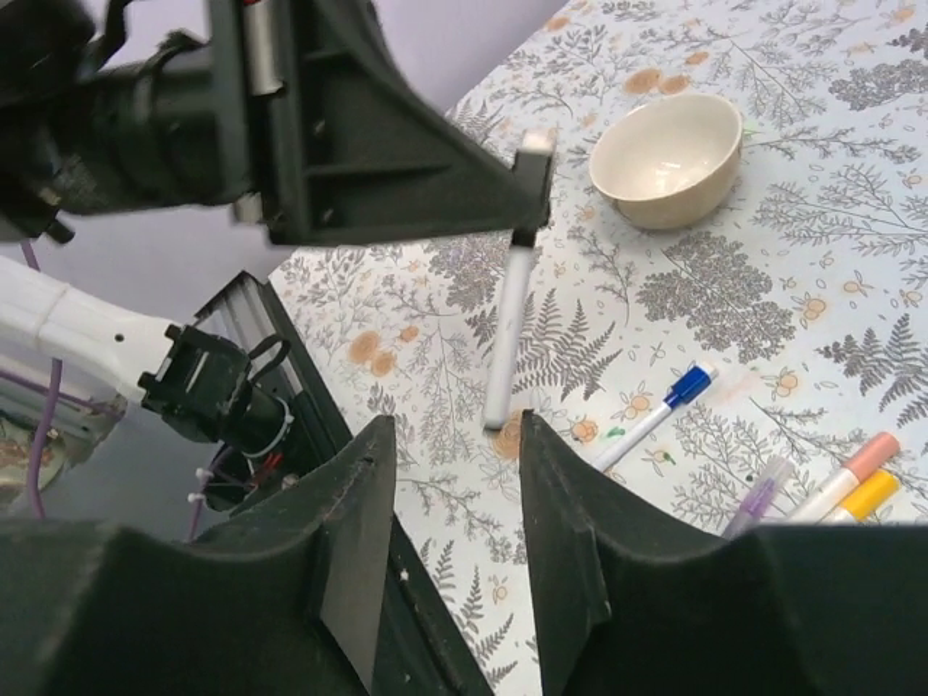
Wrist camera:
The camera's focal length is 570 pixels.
**Quick one: lateral offset from the jaws to the blue-capped pen near [693, 383]?
A. right 6.1 in
B. left 6.1 in**
A.

**distance camera the blue-capped pen near [693, 383]
A. 14.9 in
B. 7.5 in
C. 29.6 in
D. 3.8 in**
A.

